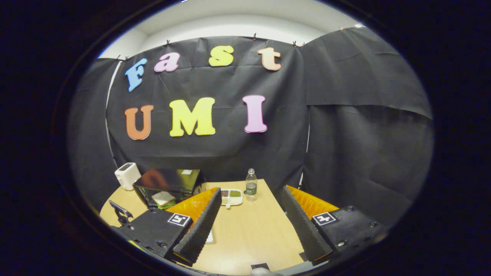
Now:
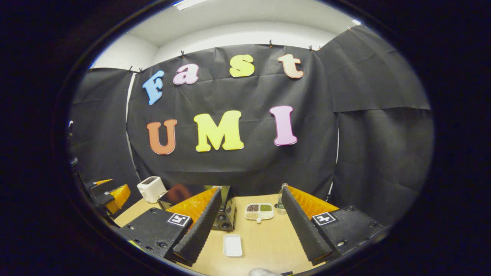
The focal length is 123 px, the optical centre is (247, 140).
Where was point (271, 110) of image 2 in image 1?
[244, 99]
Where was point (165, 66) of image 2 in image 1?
[150, 54]
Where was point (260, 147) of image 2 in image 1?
[230, 133]
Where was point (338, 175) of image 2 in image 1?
[308, 166]
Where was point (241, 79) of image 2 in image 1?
[218, 68]
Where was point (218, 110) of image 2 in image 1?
[193, 97]
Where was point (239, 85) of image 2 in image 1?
[216, 74]
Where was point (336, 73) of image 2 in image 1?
[315, 68]
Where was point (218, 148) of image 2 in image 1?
[191, 133]
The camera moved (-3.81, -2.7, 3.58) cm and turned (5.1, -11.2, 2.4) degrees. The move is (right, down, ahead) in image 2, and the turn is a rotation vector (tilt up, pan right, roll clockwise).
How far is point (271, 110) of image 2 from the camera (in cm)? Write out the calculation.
Same point in image 1: (244, 99)
Lens distortion: too large to triangulate
Depth by eye ≈ 82.7 cm
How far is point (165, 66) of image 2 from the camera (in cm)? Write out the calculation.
Same point in image 1: (150, 54)
Lens distortion: too large to triangulate
Depth by eye ≈ 74.5 cm
